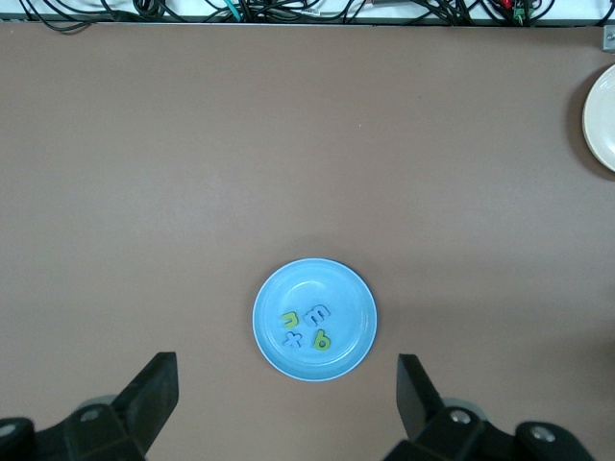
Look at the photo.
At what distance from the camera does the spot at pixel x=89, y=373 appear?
62.4 centimeters
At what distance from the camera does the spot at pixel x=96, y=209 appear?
62.4 centimeters
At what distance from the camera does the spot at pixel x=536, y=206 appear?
62.0 centimeters
